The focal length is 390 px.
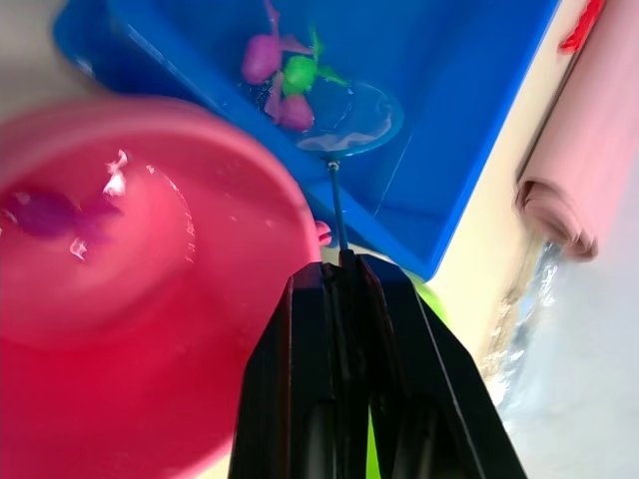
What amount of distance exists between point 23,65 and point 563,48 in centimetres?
49.9

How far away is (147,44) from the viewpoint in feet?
0.344

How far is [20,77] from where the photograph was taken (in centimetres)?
12.7

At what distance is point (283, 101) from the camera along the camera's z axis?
18.7 centimetres

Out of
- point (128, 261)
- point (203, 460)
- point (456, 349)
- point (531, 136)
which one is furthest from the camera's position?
point (531, 136)

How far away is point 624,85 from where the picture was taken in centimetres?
44.6

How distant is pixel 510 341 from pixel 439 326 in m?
0.519

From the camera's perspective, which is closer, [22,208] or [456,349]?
[456,349]

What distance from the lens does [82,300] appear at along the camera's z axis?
0.155 meters

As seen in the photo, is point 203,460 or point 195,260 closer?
point 203,460

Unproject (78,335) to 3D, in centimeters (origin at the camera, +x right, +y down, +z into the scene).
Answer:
(-9.6, 4.0, 15.5)

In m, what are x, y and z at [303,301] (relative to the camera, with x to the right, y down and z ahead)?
(-0.003, 0.011, 0.068)

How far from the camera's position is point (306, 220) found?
0.439 feet

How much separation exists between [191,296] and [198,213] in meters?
0.038

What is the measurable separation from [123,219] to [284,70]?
0.099 meters

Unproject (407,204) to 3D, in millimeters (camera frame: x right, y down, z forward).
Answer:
(53, -19, 237)

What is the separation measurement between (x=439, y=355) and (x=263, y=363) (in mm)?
28

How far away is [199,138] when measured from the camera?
0.105m

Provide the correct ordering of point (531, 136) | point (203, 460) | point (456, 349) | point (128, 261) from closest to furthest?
point (456, 349)
point (203, 460)
point (128, 261)
point (531, 136)

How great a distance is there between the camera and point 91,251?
0.152 metres

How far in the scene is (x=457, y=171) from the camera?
0.229m

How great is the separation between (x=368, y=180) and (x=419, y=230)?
4.6 centimetres

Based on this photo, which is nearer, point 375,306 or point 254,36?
point 375,306
